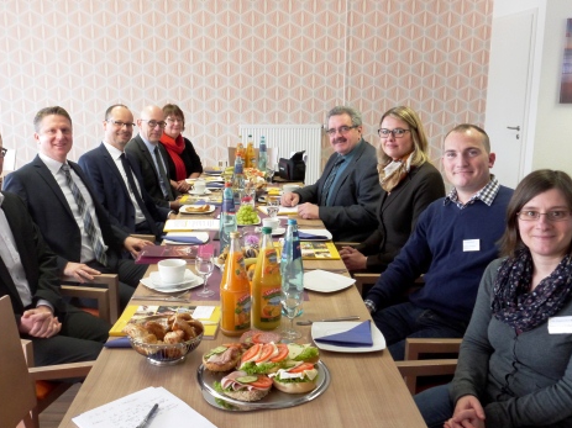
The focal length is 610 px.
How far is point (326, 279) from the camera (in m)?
2.033
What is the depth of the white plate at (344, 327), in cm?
160.1
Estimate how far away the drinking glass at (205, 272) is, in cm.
192.1
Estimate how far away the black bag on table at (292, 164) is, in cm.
460.9
